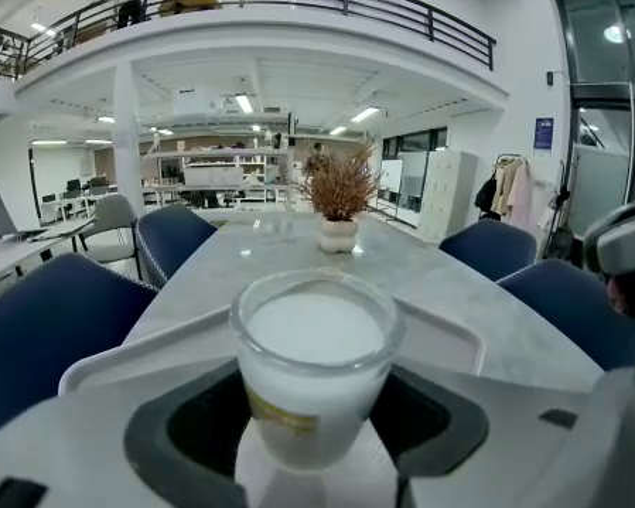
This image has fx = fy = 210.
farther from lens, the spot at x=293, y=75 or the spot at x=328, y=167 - the spot at x=293, y=75
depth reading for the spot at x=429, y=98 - 330 cm
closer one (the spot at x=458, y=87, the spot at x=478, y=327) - the spot at x=478, y=327
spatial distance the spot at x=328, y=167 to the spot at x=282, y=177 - 250 cm
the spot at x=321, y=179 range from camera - 43 cm
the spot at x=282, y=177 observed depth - 272 cm
